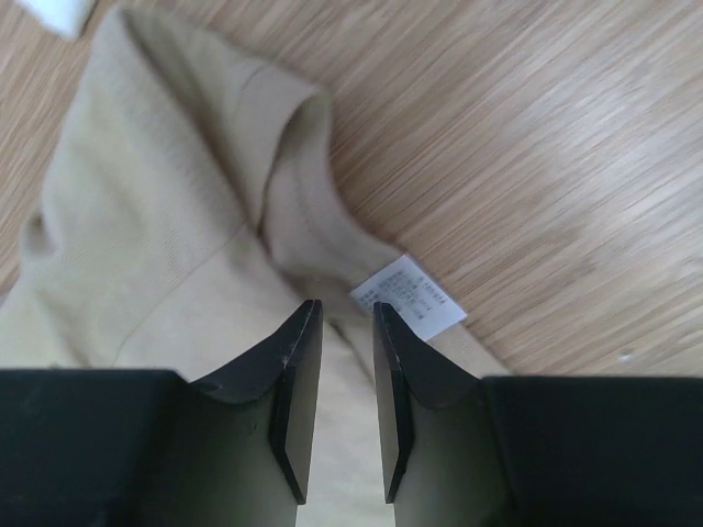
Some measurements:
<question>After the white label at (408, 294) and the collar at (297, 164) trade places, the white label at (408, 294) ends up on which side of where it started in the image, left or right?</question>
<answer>left</answer>
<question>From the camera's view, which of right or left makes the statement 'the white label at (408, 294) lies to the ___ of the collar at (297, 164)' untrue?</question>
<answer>left</answer>
